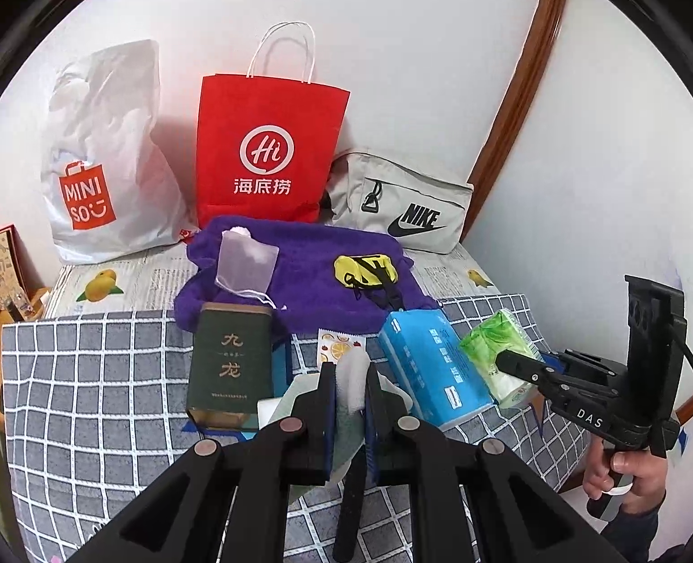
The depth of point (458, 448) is 2.5 in.
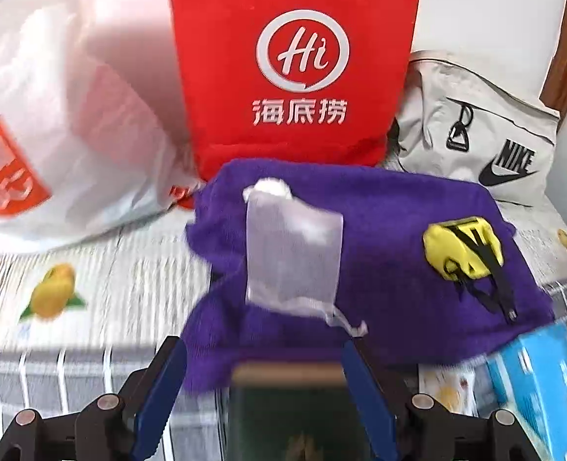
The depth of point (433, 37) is 13.9 in.
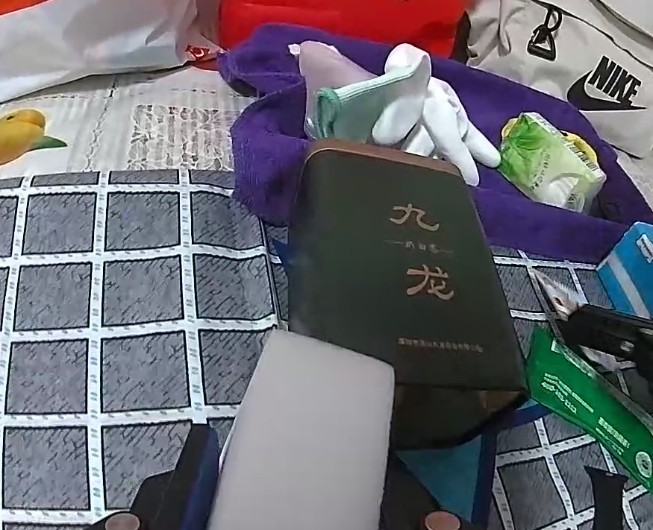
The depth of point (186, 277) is 7.9 in.
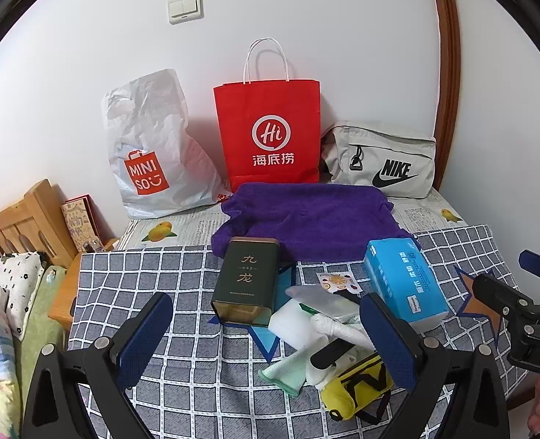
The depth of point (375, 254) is 12.6 in.
